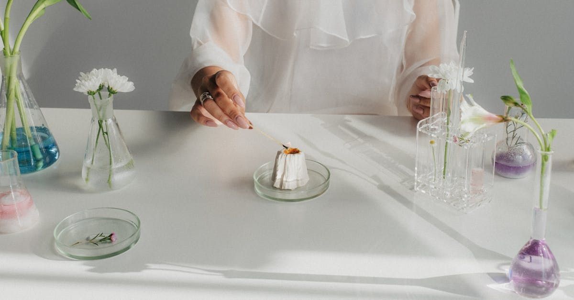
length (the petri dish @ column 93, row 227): 10 centimetres.
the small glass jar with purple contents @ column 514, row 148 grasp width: 5 centimetres.
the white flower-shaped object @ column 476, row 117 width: 5 centimetres.
